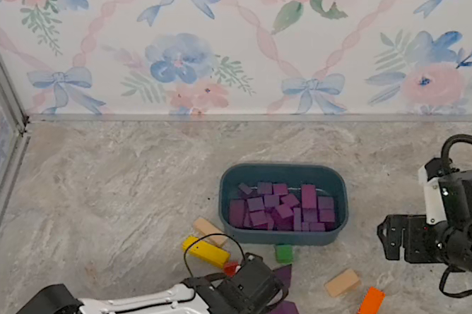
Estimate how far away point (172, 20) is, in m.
1.067
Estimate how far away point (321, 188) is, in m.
1.079
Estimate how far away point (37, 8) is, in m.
1.045
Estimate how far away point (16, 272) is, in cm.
98.5
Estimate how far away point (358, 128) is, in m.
1.218
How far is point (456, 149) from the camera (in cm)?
118.3
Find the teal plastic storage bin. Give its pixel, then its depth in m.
(282, 204), 1.041 m
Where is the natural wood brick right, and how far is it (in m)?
(348, 280), 0.965 m
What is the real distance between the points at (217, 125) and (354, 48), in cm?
34.8
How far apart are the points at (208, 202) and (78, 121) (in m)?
0.383
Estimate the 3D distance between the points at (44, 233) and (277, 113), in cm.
58.6
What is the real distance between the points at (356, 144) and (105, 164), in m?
0.558
